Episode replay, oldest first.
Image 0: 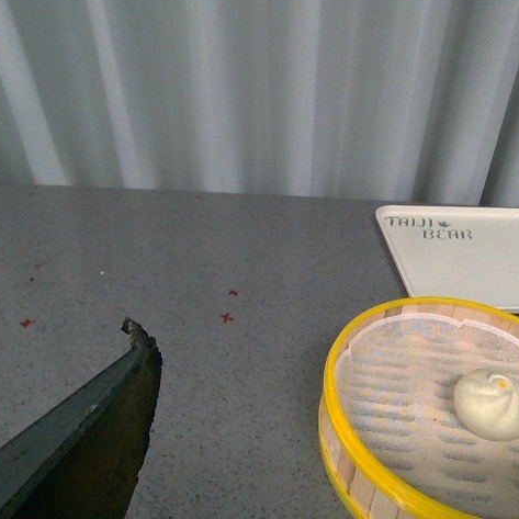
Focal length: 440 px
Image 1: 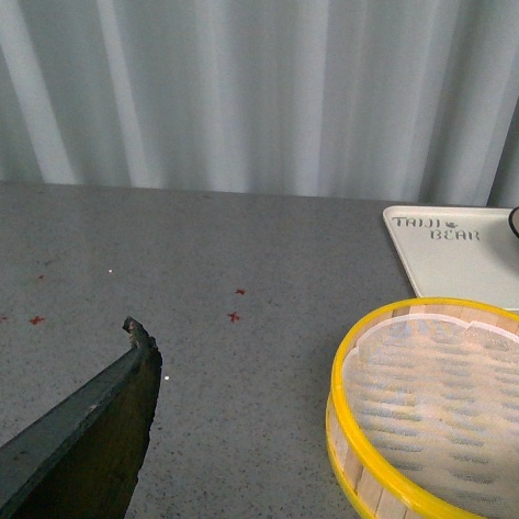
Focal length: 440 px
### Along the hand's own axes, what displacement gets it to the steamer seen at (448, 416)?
4.4 inches to the right, 8.6 inches down, 6.6 inches forward.

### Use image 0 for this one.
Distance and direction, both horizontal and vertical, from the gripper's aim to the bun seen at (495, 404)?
5.5 inches to the right, 7.5 inches down.

